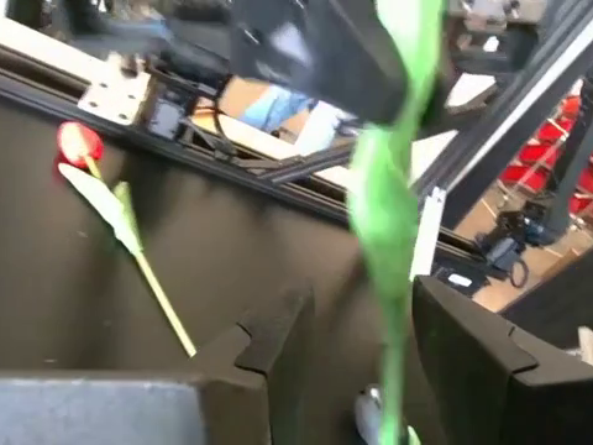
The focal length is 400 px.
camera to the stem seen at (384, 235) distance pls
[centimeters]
9.9 centimeters.

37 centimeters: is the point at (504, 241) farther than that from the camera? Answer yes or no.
Yes.

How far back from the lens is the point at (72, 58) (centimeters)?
52.3 centimeters.

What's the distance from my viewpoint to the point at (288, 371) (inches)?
2.8 inches.

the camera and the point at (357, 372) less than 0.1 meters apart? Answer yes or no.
No.

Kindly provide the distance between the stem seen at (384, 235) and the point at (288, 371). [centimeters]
4.3 centimeters.

